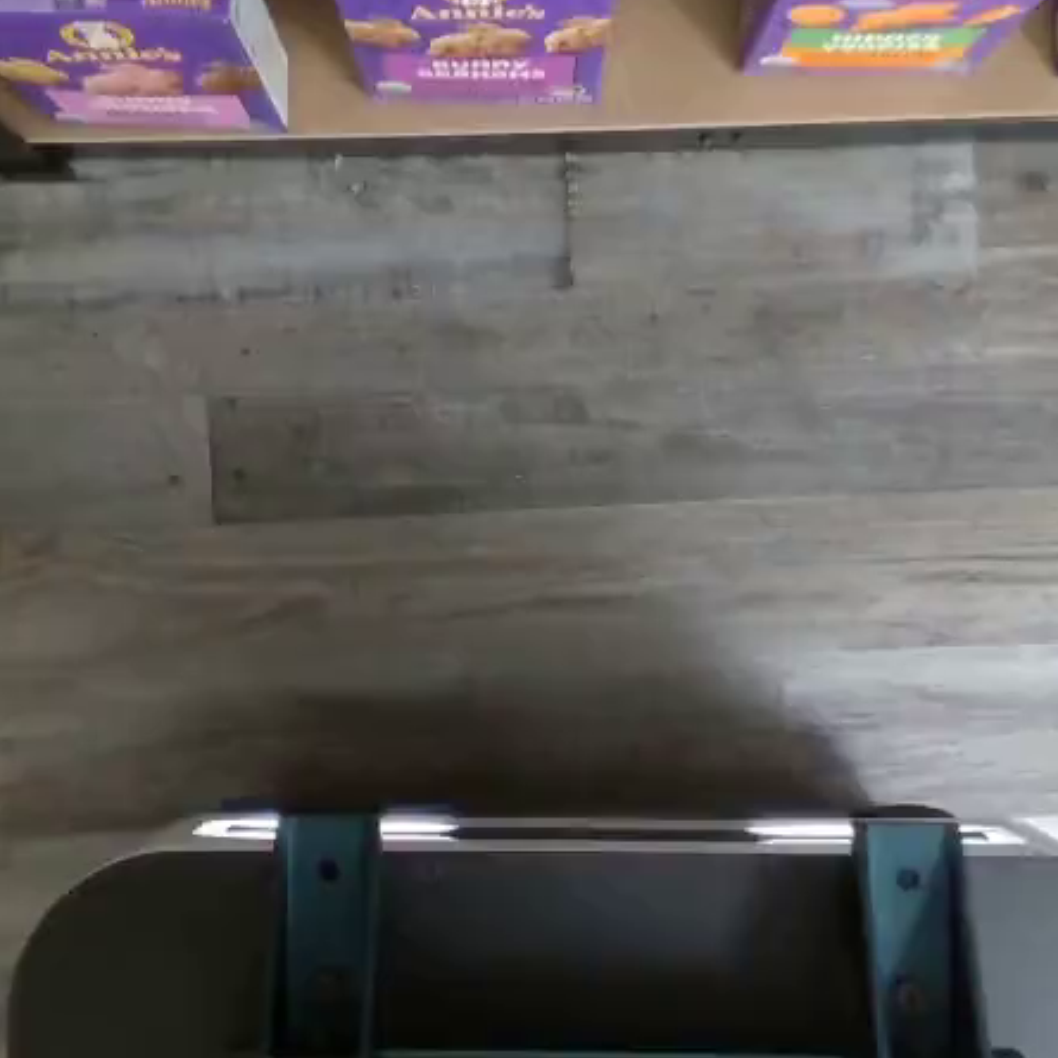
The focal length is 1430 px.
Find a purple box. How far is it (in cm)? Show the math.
Location: (517, 32)
Endpoints: (350, 33), (609, 33)
Apparent span = 609 − 350 = 259 px
Actual span ≈ 13.6 cm
Depth = focal length × actual span / apparent span = 1430 × 13.6 / 259 = 75.1 cm
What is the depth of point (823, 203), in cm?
93.7
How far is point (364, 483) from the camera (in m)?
0.934
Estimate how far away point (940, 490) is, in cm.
93.3
